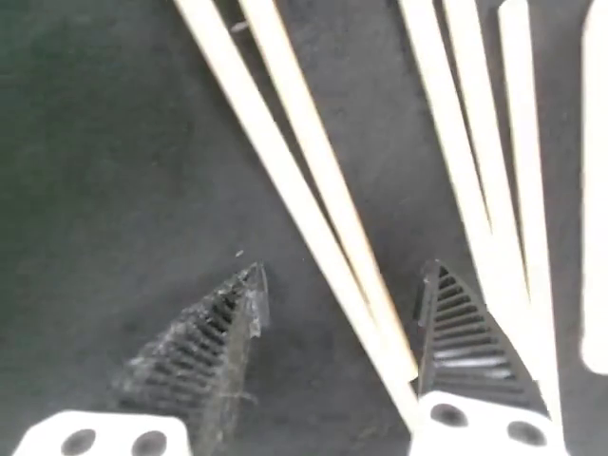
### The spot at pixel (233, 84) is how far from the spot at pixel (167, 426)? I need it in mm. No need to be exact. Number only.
77

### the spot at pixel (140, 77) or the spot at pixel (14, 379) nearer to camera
spot at pixel (140, 77)

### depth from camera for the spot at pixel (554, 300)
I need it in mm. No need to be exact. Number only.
152

